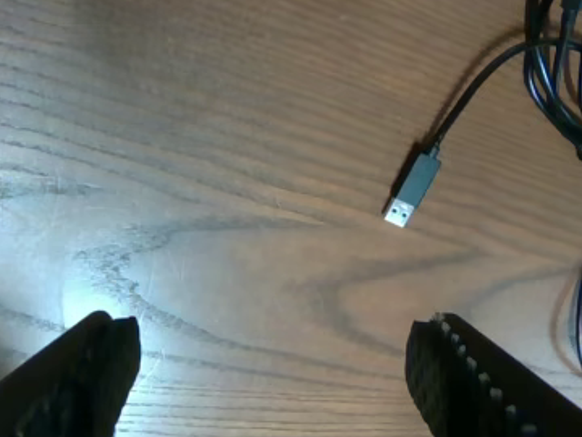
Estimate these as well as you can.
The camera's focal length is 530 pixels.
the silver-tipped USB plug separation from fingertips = 18.8 centimetres
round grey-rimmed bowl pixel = not in frame
